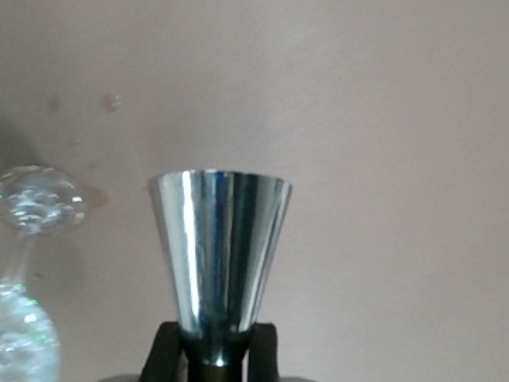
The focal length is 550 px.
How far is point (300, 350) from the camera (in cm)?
57.9
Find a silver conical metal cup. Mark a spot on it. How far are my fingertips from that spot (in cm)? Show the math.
Where the fingertips would meet: at (216, 377), depth ≈ 16.4 cm
Silver conical metal cup: at (219, 217), depth ≈ 13.8 cm
Ahead = object depth − fingertip depth = 13.8 − 16.4 = -2.6 cm
Right of the fingertips ≈ 0.3 cm
Down from the fingertips ≈ -5.0 cm
Distance = √(ahead² + right² + down²) = √((-2.6)² + 0.3² + (-5.0)²) = 5.6 cm
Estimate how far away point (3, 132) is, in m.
0.38
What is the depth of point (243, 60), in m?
0.35
